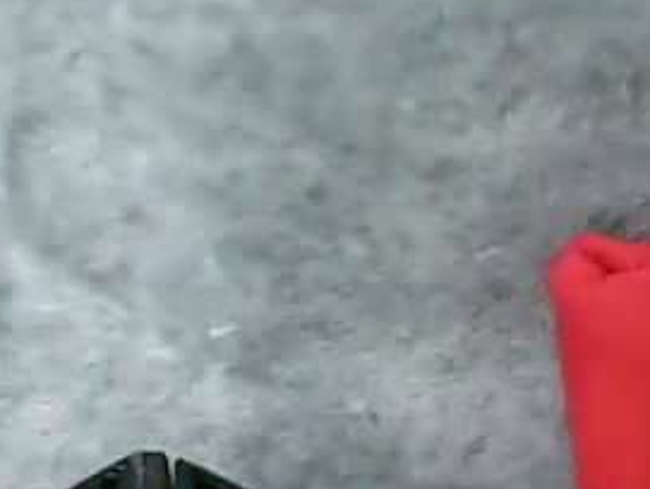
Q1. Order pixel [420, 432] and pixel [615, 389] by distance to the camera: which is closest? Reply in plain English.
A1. Pixel [615, 389] is closest.

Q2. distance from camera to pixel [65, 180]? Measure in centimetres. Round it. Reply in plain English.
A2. Depth: 13 cm.

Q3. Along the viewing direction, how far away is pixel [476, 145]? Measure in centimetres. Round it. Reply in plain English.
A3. I'd estimate 13 cm.

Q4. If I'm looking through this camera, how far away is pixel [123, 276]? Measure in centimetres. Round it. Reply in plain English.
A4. Roughly 13 cm from the viewpoint.

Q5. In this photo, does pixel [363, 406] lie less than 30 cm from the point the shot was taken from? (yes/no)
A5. yes

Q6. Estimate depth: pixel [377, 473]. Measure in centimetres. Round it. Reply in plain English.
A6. Depth: 15 cm.

